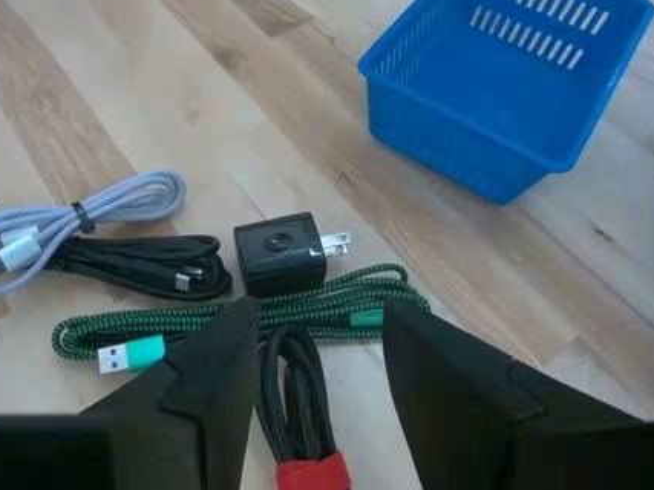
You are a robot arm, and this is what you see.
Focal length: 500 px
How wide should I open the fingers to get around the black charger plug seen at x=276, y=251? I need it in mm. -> 36 millimetres
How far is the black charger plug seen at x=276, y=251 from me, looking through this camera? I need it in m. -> 0.231 metres
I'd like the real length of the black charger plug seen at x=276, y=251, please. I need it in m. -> 0.055 metres
